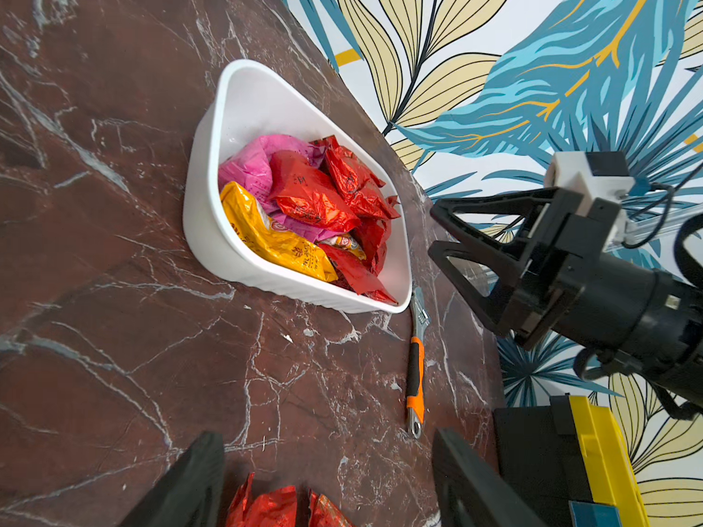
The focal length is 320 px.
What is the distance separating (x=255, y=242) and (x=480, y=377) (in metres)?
0.58

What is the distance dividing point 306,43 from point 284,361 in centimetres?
41.3

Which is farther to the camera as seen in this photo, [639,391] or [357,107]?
[639,391]

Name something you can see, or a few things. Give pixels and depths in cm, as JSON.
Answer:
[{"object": "white storage box", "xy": [209, 217], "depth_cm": 18.7}, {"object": "orange-handled wrench", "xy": [415, 372], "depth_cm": 42.2}, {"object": "yellow toolbox", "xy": [601, 461], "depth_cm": 51.0}]

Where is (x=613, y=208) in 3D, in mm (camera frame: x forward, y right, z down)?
(194, 149, -30)

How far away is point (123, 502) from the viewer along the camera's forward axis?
0.16 metres

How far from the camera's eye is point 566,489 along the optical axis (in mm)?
518

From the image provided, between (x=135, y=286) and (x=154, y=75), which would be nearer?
(x=135, y=286)

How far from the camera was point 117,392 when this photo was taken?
0.17 metres

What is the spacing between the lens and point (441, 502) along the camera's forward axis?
0.09 m

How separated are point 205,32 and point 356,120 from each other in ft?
0.85

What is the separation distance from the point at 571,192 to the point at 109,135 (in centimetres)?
30.0

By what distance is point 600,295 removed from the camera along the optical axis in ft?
0.65

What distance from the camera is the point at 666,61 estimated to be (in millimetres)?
512

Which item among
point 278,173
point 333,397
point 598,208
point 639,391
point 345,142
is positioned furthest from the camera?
point 639,391

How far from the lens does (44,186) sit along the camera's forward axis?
16.5 cm

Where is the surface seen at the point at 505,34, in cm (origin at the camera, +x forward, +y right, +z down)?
(48.5, 22.4, -31.6)

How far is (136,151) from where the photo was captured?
21.2cm
